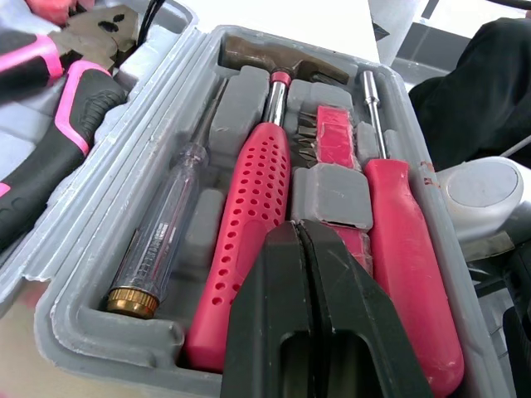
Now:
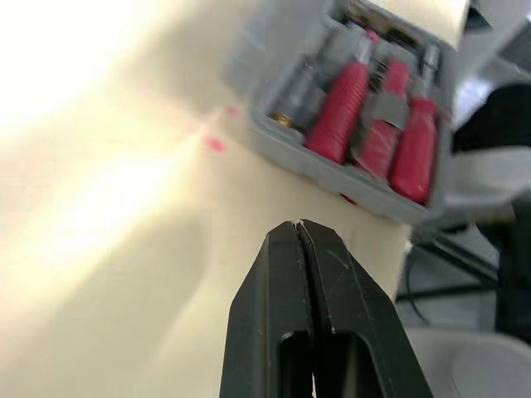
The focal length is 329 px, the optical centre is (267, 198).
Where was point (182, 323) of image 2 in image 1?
out of view
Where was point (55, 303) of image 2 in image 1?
out of view
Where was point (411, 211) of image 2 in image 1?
out of view
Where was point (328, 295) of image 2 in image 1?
on the gripper
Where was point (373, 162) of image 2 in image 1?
hidden
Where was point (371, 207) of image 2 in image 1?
out of view
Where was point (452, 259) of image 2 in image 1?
hidden
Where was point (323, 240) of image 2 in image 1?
on the gripper
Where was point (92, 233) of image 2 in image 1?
out of view
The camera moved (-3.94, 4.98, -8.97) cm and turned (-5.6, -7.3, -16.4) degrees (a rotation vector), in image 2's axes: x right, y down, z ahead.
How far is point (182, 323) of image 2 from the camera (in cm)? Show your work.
In image 1: out of view, so can't triangulate
Depth by eye ~ 12.9 cm
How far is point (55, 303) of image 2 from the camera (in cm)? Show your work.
In image 1: out of view, so can't triangulate
Depth by eye ~ 12.0 cm
